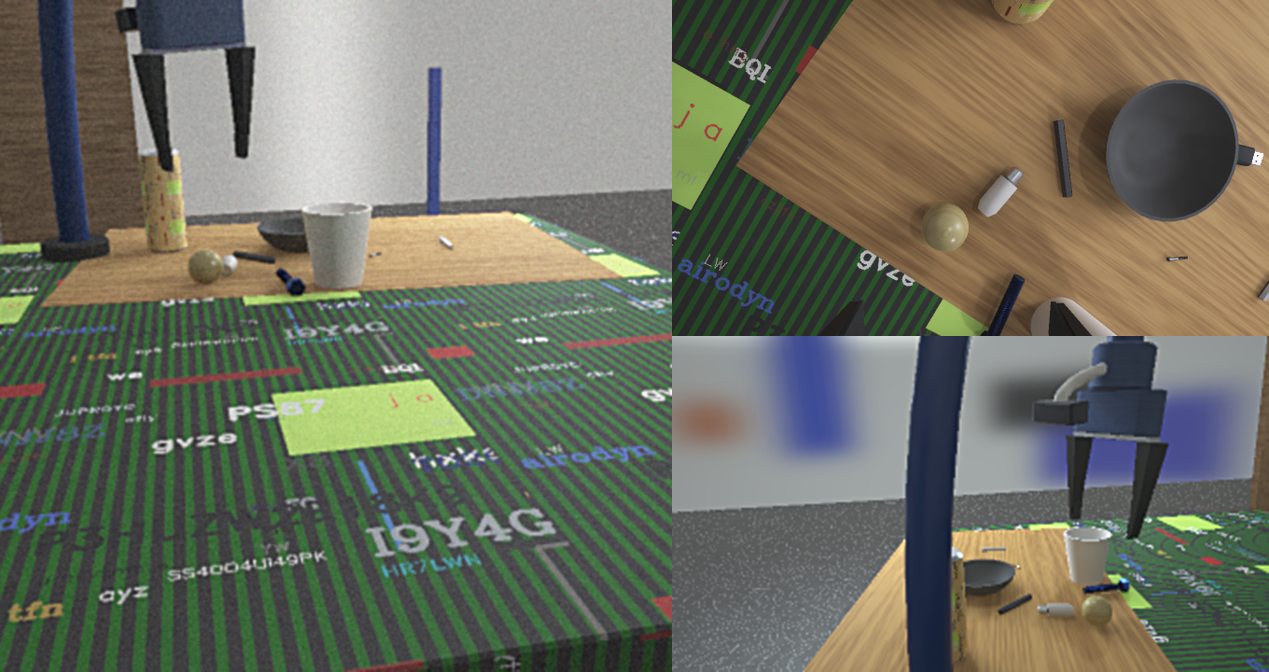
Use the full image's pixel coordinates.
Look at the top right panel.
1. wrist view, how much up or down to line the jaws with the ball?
Up by 0.9 centimeters.
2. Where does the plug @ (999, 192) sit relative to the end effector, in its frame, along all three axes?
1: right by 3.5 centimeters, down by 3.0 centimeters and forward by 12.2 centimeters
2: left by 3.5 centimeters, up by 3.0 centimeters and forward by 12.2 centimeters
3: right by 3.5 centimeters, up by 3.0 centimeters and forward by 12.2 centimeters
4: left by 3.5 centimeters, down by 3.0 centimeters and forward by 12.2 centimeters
3
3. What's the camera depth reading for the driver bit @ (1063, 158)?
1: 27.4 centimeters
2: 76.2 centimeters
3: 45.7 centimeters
1
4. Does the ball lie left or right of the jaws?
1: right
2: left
2
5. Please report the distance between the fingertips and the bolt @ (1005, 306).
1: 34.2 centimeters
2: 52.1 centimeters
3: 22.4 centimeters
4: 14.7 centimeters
4
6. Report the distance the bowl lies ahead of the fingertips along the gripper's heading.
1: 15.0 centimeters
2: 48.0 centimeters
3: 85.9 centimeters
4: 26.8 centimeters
1
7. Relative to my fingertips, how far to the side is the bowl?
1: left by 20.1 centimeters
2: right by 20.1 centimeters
2
